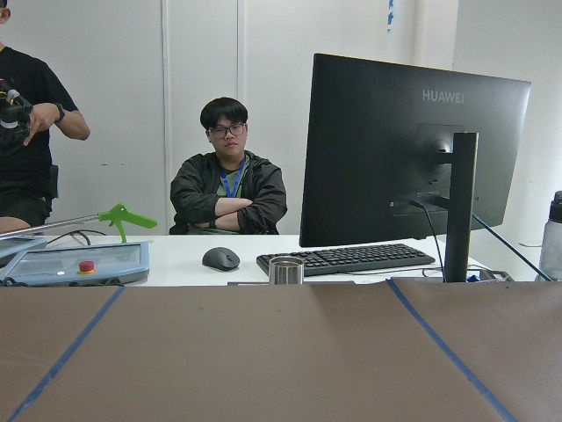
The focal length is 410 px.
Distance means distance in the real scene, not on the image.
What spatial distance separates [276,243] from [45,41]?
1.997m

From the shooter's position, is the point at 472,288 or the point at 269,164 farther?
the point at 269,164

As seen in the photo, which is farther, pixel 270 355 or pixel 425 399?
pixel 270 355

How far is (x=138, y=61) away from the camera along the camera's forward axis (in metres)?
2.343

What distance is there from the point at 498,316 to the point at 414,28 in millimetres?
1986

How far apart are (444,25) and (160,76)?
1558 mm

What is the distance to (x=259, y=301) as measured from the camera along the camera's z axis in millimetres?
555

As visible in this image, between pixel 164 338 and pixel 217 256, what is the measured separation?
1.781ft

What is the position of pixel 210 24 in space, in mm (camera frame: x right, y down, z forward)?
(-414, -1069, 2342)

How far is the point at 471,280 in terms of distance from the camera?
79.9 cm

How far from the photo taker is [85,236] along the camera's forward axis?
3.836ft

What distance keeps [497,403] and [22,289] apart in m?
0.597

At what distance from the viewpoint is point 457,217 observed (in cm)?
71.3

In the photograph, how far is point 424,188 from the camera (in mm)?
770

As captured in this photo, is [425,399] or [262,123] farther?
[262,123]

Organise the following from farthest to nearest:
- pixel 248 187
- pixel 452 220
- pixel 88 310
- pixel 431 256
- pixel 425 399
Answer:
pixel 248 187 → pixel 431 256 → pixel 452 220 → pixel 88 310 → pixel 425 399

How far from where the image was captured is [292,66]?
95.86 inches

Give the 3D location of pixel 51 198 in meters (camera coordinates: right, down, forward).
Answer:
(-0.947, -0.047, 1.665)

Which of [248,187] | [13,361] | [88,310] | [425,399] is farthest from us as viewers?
[248,187]

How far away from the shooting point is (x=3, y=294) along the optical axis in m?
0.556

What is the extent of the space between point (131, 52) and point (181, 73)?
0.300m

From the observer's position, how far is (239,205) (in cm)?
160.1

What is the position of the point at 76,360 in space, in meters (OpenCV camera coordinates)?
(-0.204, 0.150, 0.402)
